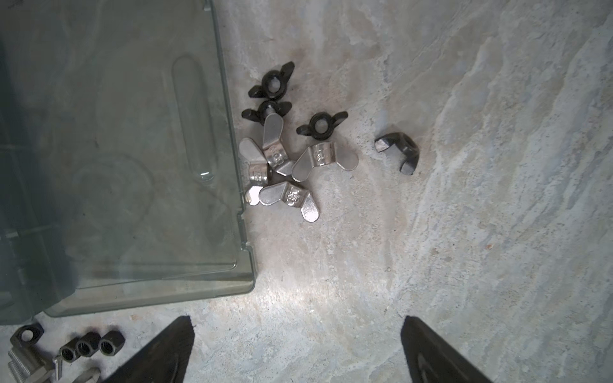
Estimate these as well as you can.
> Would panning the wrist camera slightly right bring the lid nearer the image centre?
No.
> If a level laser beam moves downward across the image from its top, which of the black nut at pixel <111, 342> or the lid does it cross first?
The lid.
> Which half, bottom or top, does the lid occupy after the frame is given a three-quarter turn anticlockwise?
Top.
